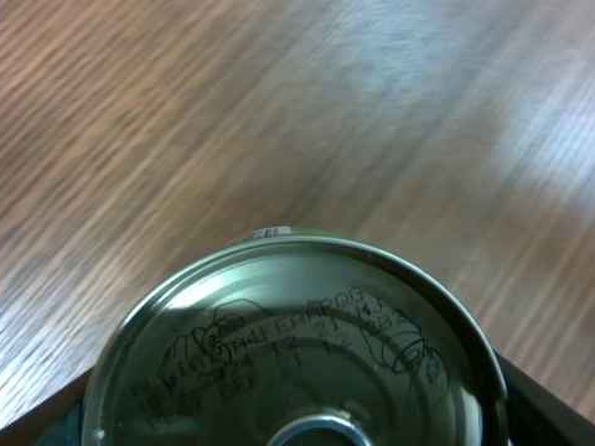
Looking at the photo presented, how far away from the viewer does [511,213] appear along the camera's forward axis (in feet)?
0.58

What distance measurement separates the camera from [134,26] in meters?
0.13

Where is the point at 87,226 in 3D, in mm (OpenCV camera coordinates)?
(-68, 1, 131)

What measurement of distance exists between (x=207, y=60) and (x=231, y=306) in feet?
0.34

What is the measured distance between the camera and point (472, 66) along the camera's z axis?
171mm

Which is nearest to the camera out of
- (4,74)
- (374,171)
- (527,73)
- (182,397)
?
(182,397)

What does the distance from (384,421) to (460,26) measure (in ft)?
0.53

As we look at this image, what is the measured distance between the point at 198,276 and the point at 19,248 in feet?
0.29

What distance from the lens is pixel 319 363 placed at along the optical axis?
71mm

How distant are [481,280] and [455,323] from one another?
11.2cm

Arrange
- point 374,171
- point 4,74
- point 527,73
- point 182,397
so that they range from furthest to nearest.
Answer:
point 527,73 > point 374,171 > point 4,74 > point 182,397

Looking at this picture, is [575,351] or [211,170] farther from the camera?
[575,351]

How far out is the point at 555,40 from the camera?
18.3 cm

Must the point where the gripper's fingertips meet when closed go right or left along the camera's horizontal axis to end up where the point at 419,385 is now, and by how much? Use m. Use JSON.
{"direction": "right", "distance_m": 0.022}

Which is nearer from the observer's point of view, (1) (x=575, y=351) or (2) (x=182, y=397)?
(2) (x=182, y=397)

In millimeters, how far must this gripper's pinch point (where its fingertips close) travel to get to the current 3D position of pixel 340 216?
72

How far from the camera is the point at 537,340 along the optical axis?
182mm

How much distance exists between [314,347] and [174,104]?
4.01 inches

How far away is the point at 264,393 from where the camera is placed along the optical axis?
71 mm

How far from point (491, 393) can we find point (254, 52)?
0.422ft

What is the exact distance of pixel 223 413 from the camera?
7.1cm

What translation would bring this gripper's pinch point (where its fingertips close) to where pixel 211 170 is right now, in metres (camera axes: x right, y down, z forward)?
(-0.031, -0.052, 0.046)

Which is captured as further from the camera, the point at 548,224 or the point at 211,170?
the point at 548,224

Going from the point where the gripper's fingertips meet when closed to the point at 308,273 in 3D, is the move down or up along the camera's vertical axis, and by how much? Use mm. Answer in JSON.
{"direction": "up", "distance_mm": 25}

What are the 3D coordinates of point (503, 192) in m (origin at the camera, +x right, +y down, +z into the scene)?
(0.091, -0.013, 0.176)

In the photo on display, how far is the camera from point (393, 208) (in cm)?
16.1

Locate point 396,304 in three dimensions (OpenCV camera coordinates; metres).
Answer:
(0.018, 0.015, 0.073)
